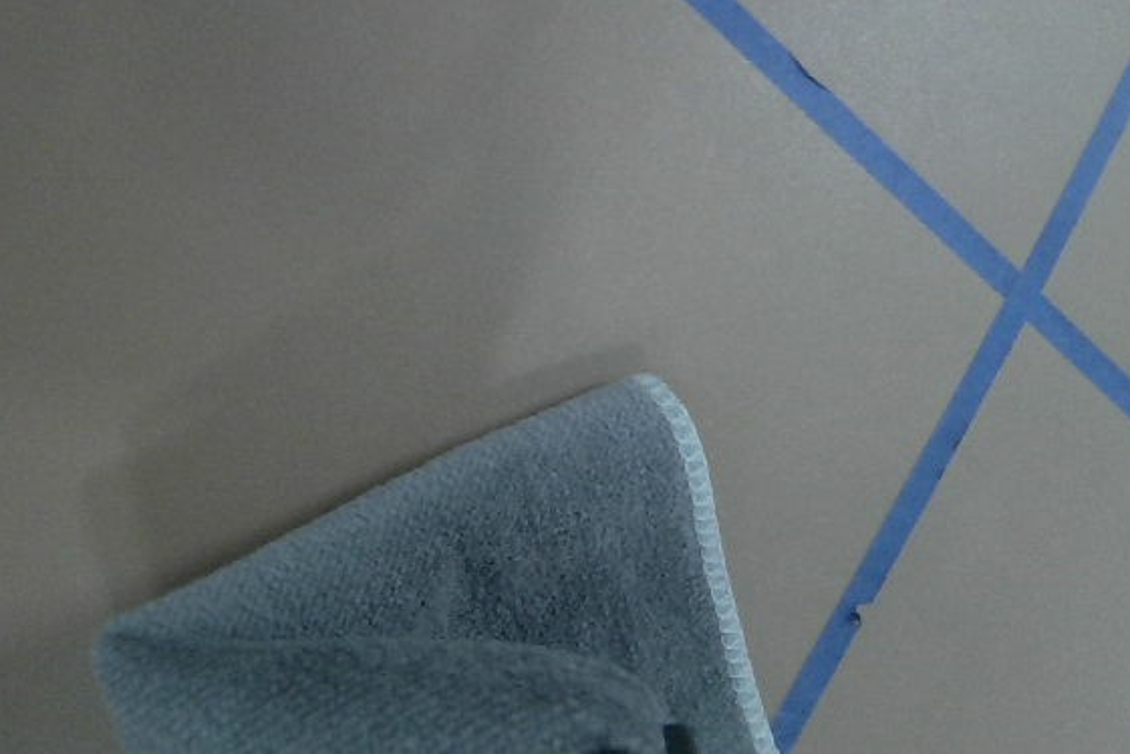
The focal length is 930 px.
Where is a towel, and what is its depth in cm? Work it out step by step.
Pixel: (524, 593)
Edges: (113, 707), (722, 560)
Size in pixels = sqrt((722 - 113)^2 + (707 - 560)^2) = 626 px
Physical size: about 13.5 cm
Distance from the camera = focal length * physical size / size in pixels = 930 * 13.5 / 626 = 20.1 cm
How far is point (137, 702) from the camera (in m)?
0.18
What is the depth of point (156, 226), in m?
0.20
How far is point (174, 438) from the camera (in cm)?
19.6
